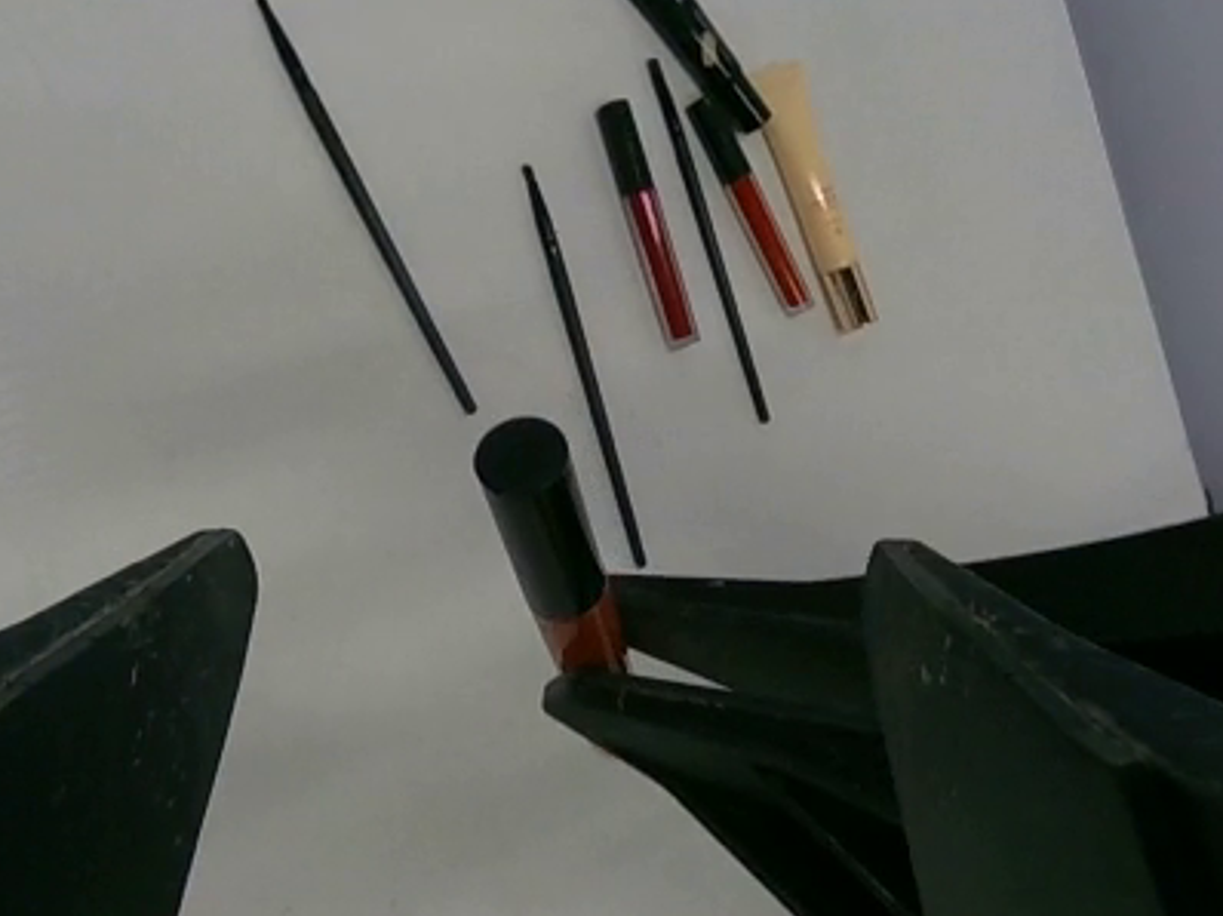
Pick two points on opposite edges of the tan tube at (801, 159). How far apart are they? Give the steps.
Real span ≈ 12.6 cm
Endpoints: (774, 66), (852, 331)
Span in the image = sqrt((852 - 774)^2 + (331 - 66)^2) = 276 px
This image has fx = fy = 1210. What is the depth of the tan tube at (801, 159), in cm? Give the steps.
Distance from the camera = focal length * real span / span in the image = 1210 * 12.6 / 276 = 55.2 cm
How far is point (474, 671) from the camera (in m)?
0.420
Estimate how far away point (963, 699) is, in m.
0.110
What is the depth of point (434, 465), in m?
0.423
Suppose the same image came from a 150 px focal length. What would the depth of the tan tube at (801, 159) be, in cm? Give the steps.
Distance from the camera = focal length * real span / span in the image = 150 * 12.6 / 276 = 6.8 cm
